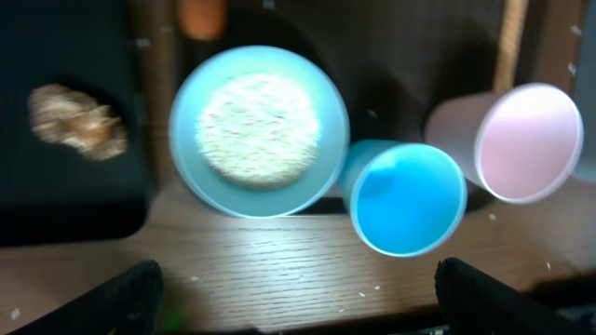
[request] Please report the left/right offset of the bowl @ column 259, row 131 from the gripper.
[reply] 3.2 centimeters to the left
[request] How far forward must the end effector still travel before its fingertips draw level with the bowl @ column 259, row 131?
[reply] Approximately 16.0 centimeters
